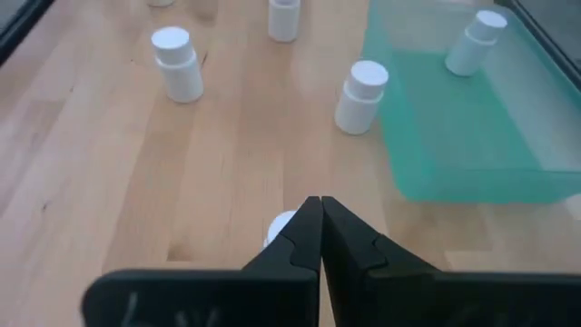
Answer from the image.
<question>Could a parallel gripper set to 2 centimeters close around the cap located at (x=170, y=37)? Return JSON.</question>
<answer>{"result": false}</answer>
